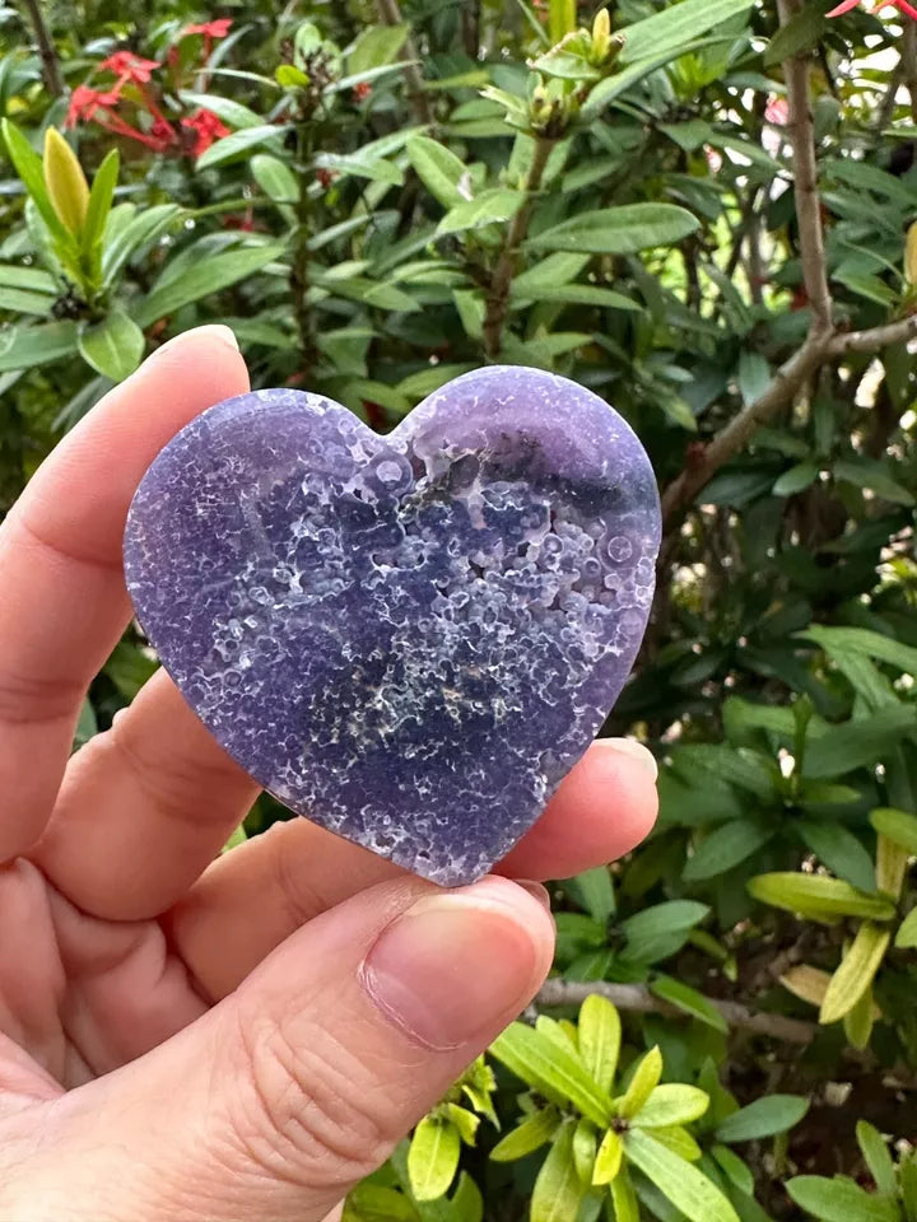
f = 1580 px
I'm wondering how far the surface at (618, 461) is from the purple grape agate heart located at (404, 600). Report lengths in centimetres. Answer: 2.6 cm
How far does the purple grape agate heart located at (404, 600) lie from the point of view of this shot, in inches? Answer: 6.2 in
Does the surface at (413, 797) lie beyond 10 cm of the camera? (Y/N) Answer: Y
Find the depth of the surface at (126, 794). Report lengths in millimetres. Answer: 204 mm
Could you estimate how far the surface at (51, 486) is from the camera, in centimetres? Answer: 18.2 cm
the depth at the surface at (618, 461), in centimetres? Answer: 16.0 cm
